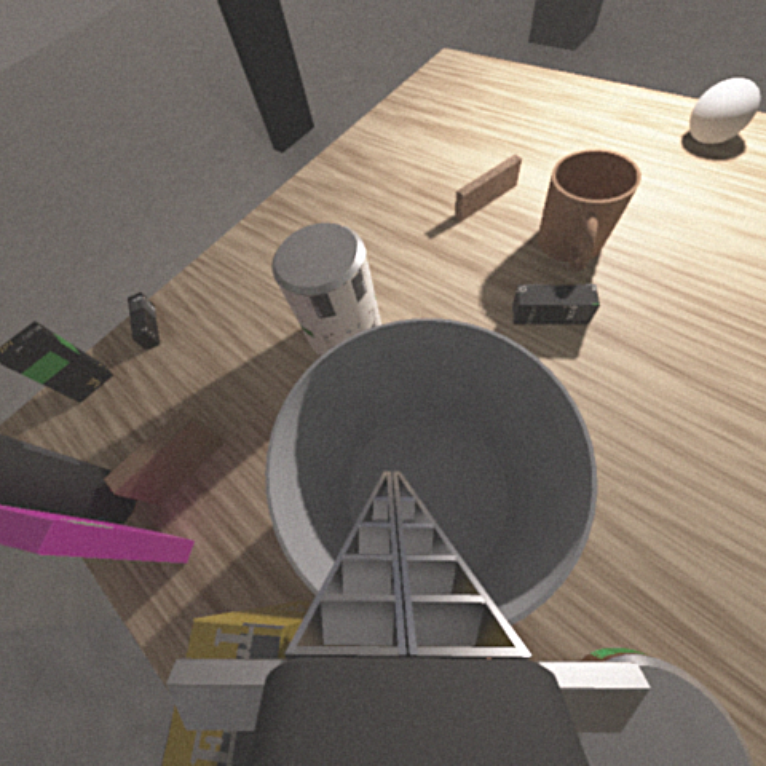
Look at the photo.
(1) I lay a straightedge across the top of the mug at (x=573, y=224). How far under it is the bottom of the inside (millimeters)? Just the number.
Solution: 65
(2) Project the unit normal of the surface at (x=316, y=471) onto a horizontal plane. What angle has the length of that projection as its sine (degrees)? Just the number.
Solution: 77
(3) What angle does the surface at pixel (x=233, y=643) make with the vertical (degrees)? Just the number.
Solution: 90
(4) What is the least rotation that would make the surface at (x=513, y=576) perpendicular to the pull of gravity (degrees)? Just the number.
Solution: 78
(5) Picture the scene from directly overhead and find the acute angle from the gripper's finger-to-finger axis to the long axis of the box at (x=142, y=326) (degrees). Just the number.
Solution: 67
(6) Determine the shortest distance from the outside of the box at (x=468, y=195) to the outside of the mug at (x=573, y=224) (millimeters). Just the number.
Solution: 64
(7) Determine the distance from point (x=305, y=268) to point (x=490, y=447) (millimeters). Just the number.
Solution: 201
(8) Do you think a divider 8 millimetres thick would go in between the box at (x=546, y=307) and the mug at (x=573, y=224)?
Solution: Yes.
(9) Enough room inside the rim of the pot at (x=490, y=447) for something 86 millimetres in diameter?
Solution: Yes.
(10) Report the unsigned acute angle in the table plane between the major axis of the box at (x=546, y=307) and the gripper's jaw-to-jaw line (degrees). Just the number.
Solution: 6
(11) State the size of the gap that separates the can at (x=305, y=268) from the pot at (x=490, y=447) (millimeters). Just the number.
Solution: 52
